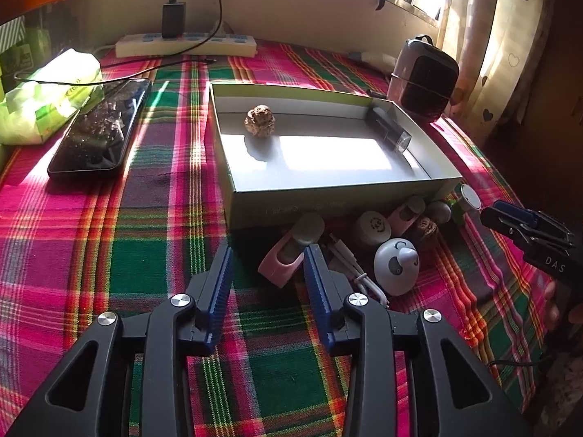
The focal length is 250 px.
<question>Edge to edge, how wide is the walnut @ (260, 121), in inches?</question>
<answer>1.1</answer>
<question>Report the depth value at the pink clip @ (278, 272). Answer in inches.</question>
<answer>5.2</answer>
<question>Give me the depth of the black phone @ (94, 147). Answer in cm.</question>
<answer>17.5</answer>
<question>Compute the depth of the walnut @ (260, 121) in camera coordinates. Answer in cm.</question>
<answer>21.6</answer>
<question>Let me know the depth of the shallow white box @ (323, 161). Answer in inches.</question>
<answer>9.0</answer>
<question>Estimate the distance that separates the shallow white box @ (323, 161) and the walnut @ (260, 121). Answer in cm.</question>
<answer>6.9</answer>
